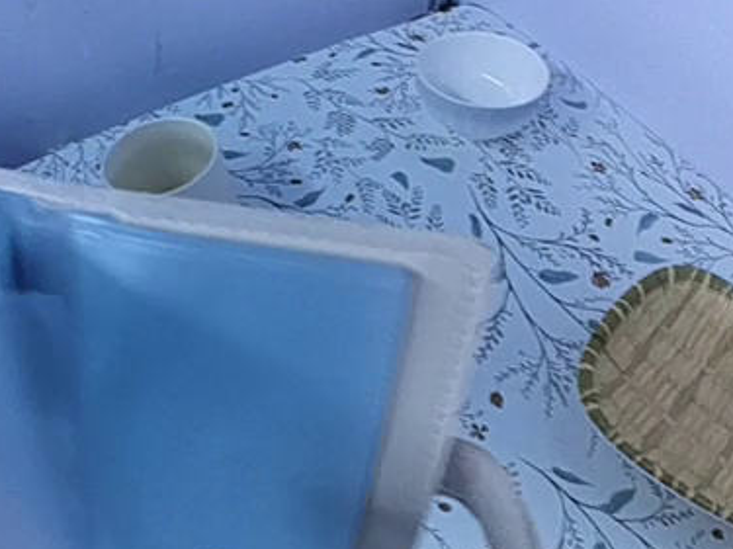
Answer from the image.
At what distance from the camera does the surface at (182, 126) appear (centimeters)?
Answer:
48.4
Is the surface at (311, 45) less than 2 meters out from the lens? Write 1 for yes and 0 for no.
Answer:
1
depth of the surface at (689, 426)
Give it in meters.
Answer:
0.402
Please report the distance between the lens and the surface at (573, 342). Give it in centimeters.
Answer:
45.4
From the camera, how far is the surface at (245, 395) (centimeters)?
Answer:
9.8
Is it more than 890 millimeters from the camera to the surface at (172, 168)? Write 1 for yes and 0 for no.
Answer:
0
